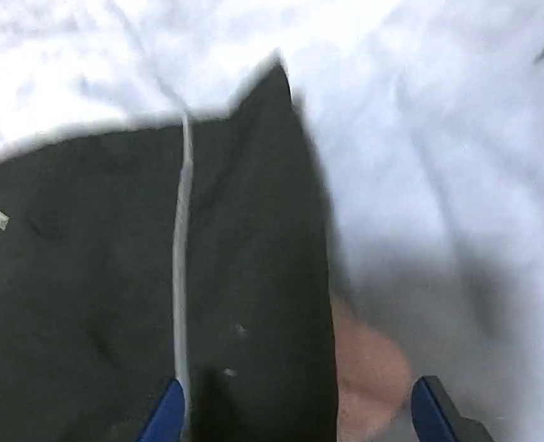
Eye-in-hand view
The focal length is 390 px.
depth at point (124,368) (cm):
16.8
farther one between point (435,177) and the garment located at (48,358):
point (435,177)
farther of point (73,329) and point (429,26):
point (429,26)
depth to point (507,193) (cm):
18.0
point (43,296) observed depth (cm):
18.2
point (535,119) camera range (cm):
18.1
